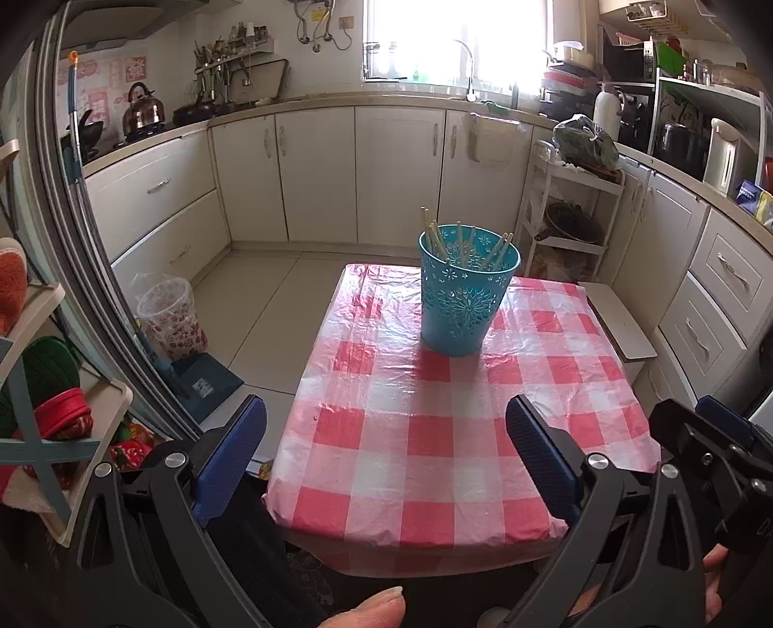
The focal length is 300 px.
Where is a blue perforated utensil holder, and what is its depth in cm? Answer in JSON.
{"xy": [460, 299], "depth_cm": 35.7}
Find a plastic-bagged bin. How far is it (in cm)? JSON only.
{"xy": [164, 297], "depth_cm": 87.0}
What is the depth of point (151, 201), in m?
0.860
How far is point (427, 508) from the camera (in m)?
0.261
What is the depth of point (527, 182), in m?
1.089
